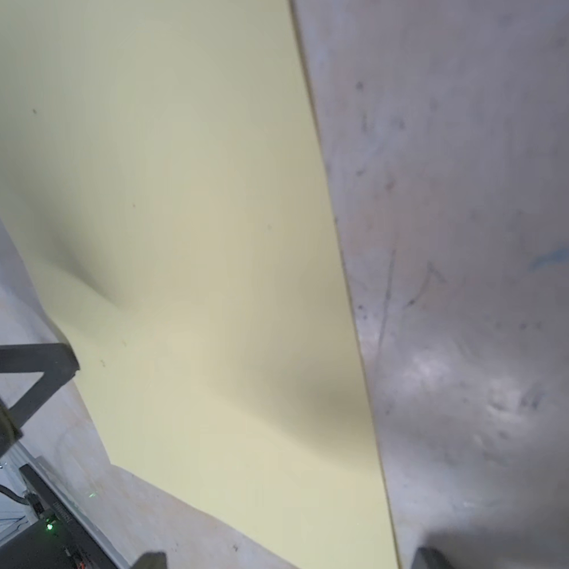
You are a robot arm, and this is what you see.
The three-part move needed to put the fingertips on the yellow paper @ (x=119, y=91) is 4.1 centimetres to the left, 9.6 centimetres up and 4.1 centimetres forward.
